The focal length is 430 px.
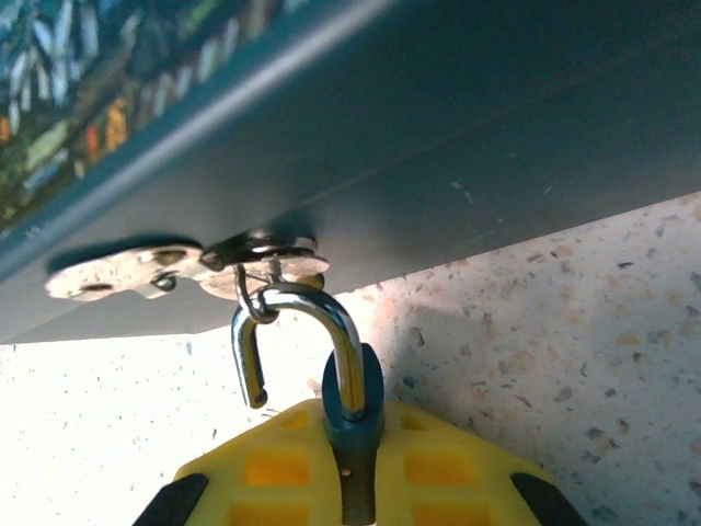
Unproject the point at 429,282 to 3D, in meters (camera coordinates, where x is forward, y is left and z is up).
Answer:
(0.097, -0.017, -0.003)

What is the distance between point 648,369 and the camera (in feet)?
0.238

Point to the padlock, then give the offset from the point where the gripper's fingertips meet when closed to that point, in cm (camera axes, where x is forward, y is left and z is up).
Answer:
[354, 422], offset (-2.1, 0.1, 0.9)

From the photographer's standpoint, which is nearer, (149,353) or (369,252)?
(369,252)

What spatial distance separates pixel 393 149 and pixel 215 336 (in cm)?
10.8

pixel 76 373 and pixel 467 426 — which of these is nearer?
pixel 467 426

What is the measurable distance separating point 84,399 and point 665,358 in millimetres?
204

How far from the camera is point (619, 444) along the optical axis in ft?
0.243

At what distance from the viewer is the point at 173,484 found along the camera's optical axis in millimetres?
61

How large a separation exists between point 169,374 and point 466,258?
0.112 meters

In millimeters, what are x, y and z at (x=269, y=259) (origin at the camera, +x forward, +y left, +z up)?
(65, 12, 1)

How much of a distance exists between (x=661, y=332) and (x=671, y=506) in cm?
2.8

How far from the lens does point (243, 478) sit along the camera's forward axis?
6.4cm

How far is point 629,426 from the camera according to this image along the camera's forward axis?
73 mm

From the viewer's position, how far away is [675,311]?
7.1 centimetres

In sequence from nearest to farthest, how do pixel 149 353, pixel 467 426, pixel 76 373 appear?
pixel 467 426, pixel 149 353, pixel 76 373

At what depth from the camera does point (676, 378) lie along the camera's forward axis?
2.77 inches

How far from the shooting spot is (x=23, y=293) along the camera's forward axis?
0.207 ft
